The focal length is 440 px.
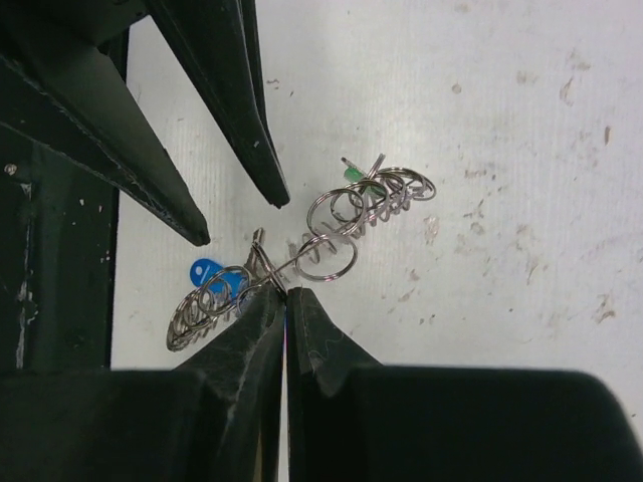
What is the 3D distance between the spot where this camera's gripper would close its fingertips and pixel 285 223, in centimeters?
16.7

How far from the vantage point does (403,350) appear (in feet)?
1.030

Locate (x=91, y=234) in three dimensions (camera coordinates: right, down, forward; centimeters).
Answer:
(-16.9, -0.5, 30.9)

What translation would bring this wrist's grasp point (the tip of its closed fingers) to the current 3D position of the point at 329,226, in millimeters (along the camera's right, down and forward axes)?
(18, -28, 164)

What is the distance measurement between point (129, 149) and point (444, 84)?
257mm

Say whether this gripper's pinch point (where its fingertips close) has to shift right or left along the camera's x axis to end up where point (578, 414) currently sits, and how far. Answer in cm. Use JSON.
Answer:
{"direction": "right", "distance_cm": 3.2}

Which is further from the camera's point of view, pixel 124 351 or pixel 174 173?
pixel 124 351

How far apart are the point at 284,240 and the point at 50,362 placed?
19.5 centimetres

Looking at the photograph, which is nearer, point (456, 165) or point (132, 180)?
point (132, 180)

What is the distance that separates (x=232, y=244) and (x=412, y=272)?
0.425 feet

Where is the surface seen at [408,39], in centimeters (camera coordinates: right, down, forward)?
(6.2, -14.4, 31.5)

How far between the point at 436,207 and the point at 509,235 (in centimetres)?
5.5

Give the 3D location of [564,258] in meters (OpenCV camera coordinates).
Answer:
(0.170, 0.012, 0.317)

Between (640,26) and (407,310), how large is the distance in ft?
0.848

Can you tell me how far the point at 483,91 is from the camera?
1.037 feet

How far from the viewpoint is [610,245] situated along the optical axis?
12.50 inches

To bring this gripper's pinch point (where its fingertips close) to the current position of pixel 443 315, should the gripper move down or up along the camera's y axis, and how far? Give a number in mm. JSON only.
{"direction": "down", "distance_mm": 35}

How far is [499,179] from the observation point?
0.316 m

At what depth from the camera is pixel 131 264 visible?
31.0cm

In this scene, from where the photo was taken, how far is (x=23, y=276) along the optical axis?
307 millimetres

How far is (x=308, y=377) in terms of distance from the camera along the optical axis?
0.234 ft

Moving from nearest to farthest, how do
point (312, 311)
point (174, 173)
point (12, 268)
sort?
point (312, 311) < point (174, 173) < point (12, 268)

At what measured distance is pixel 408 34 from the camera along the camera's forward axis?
0.315m

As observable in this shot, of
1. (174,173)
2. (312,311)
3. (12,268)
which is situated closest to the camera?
(312,311)

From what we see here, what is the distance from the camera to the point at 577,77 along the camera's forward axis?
317 mm

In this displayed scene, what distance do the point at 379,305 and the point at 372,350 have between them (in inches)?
1.28

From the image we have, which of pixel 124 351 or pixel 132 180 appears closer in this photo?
pixel 132 180
